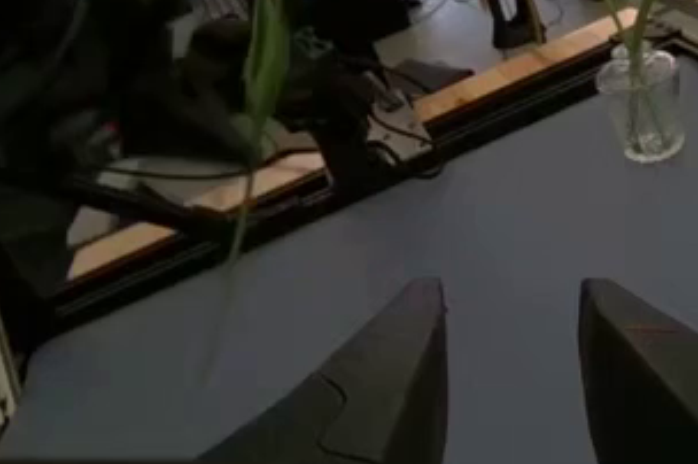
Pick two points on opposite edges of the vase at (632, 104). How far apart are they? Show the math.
Real size: about 6.0 cm
Edges: (607, 107), (678, 100)
Apparent size = sqrt((678 - 607)^2 + (107 - 100)^2) = 71 px
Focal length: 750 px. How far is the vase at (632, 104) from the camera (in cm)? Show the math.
Distance = focal length * real size / apparent size = 750 * 6.0 / 71 = 63.4 cm
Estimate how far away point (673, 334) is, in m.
0.086
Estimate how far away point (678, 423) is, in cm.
7.1
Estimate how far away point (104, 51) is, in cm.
43.1
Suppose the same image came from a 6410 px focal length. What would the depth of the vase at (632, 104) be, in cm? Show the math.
Distance = focal length * real size / apparent size = 6410 * 6.0 / 71 = 541.7 cm
